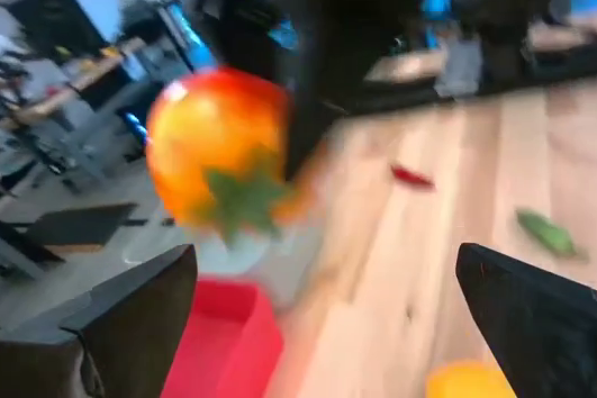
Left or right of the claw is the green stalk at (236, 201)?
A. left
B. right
A.
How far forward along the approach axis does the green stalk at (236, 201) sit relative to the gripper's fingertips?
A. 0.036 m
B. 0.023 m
A.
